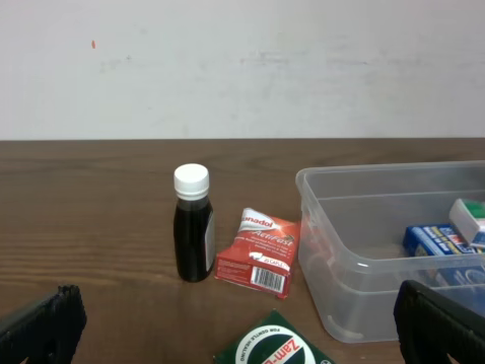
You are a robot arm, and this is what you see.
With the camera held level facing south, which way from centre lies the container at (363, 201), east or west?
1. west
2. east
1
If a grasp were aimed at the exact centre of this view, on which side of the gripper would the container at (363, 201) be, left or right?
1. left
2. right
2
